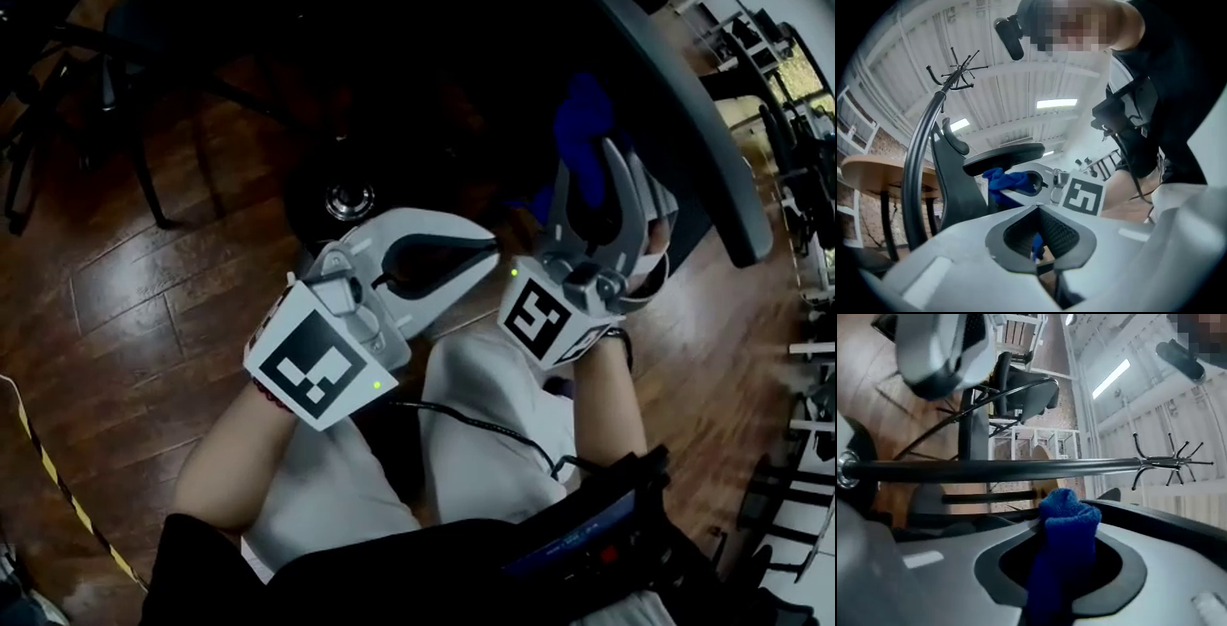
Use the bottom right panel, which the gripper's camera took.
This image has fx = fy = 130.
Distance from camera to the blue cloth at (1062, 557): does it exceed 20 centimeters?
No
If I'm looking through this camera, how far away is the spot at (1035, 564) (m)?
0.09
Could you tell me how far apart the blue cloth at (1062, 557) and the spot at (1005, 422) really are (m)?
2.62
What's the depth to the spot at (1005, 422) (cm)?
245
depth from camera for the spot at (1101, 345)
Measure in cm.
242
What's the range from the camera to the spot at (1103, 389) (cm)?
215
